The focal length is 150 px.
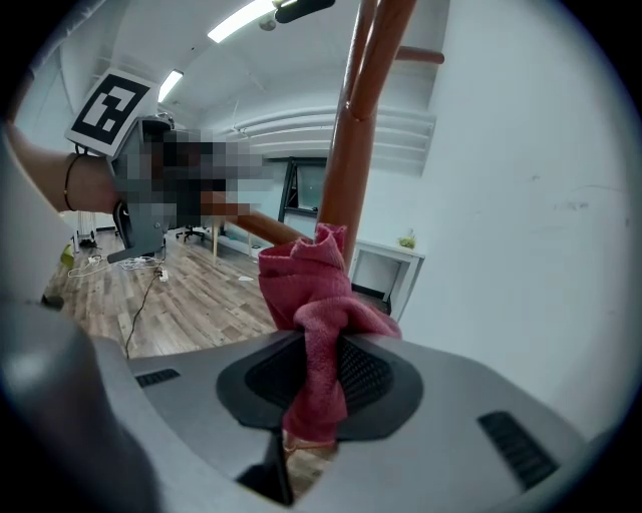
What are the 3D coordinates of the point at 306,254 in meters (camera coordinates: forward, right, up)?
(0.098, -0.009, -0.001)

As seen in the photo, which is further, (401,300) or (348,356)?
(401,300)

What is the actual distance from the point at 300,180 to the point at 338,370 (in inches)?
132.13

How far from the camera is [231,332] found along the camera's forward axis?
3.068 feet

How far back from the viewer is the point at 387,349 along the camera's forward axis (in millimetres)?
64

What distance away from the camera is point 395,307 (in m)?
1.10

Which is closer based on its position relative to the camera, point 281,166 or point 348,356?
point 348,356

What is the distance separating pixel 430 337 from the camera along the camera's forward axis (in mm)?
531

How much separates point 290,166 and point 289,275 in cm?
341.5

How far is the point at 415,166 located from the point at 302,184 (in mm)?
2149

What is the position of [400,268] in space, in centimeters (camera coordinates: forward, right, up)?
(187.1, 108.2, -19.2)

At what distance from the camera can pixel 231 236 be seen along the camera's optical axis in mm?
3663

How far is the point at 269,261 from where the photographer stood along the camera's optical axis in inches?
4.08

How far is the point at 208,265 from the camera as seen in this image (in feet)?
6.62

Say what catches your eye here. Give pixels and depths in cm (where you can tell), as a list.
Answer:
- white cabinet [391,272]: 196.7 cm
- pole [351,140]
- cloth [316,310]: 9.1 cm

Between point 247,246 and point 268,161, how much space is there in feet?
6.81

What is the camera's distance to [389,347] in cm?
6.6

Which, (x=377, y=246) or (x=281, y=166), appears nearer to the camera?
(x=377, y=246)
